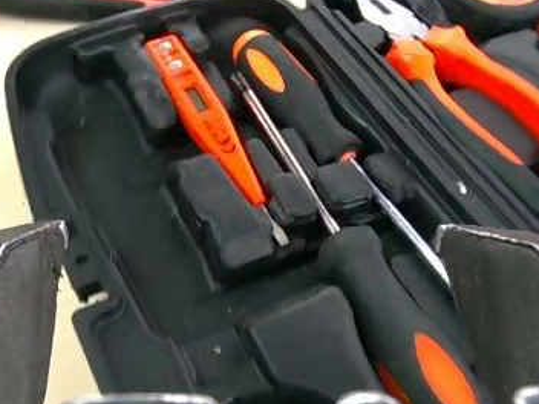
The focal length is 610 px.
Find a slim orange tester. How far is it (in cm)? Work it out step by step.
Location: (198, 110)
Opposite edges: (187, 132), (227, 112)
Apparent size = sqrt((227 - 187)**2 + (132 - 112)**2) = 45 px
Real size ~ 1.9 cm
Depth = focal length * real size / apparent size = 610 * 1.9 / 45 = 25.8 cm
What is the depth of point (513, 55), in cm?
27.2
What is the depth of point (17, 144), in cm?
23.2
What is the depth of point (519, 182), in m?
0.226
